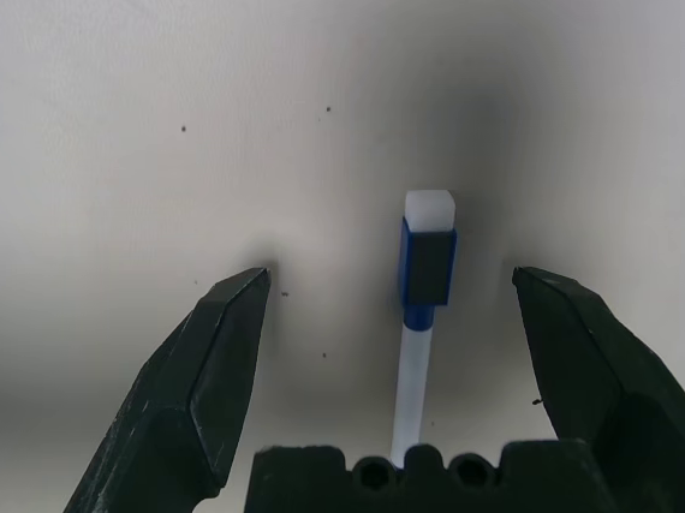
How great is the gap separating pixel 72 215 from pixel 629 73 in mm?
132

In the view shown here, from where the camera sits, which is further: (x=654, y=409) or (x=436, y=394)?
(x=436, y=394)

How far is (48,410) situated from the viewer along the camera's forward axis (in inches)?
5.80

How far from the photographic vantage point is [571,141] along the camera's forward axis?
0.109 meters

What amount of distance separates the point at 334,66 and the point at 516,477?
8.1 cm

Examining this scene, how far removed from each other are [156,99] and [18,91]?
1.12 inches

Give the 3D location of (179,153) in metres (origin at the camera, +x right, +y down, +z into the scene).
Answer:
(-0.037, -0.024, 0.106)

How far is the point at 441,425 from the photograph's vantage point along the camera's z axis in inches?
6.29

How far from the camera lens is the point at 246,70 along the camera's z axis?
9.8 cm

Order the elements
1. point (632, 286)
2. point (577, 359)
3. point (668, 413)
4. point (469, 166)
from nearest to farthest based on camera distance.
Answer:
point (668, 413)
point (577, 359)
point (469, 166)
point (632, 286)

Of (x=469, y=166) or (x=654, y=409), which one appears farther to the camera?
(x=469, y=166)

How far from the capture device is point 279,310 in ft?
0.431

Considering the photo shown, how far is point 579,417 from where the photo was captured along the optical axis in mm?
88

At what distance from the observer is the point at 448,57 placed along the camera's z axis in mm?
98

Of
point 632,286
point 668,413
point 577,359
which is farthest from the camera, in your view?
point 632,286

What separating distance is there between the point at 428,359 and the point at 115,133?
10.3 cm

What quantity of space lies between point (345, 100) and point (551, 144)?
0.049 m

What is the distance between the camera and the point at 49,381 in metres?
0.141

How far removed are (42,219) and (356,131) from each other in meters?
0.078

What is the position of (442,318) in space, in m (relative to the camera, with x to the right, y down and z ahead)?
(0.029, 0.018, 0.136)

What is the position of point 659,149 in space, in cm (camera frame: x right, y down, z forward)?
(7.6, -2.6, 11.1)

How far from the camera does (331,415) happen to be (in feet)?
0.507

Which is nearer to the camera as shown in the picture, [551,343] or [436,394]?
[551,343]
